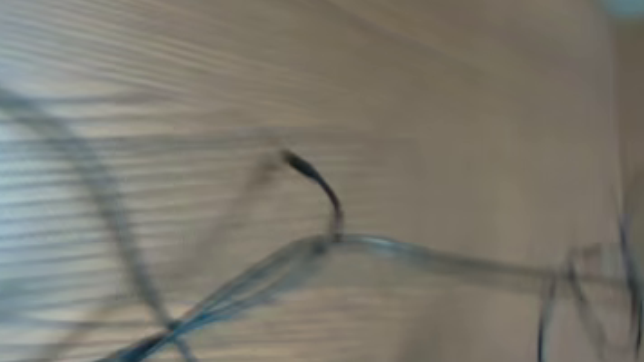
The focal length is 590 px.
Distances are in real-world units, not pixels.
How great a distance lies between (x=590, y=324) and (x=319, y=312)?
48.5cm

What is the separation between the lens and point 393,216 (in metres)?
0.484

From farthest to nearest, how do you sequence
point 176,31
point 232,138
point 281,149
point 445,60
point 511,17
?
1. point 511,17
2. point 445,60
3. point 281,149
4. point 232,138
5. point 176,31

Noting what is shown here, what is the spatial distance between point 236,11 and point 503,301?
1.298 feet

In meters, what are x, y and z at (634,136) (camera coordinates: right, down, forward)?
(0.431, -0.060, 0.897)

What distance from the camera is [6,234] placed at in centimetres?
25.8

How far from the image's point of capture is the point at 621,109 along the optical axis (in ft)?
2.985

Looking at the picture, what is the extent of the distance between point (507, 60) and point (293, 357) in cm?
42.1

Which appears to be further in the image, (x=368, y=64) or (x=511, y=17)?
(x=511, y=17)

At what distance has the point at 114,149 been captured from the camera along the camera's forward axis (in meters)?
0.306

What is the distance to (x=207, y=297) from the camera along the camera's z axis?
1.116 feet

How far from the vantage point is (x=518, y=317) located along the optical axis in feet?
2.050

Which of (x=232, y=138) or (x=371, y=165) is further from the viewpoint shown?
(x=371, y=165)

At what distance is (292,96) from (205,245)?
0.128 metres

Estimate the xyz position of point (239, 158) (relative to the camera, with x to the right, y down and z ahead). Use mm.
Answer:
(-53, -14, 371)

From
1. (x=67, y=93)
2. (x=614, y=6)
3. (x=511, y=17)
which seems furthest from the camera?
(x=614, y=6)

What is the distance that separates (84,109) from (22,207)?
2.42 inches

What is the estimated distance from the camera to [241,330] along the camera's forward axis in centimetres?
35.6

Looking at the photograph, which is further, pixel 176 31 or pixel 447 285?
pixel 447 285

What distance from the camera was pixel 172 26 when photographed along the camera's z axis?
344 millimetres

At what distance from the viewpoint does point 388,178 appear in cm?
48.5

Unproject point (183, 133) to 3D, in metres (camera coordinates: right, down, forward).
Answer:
(-0.082, -0.028, 0.342)

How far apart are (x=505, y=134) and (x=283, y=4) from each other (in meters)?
0.318
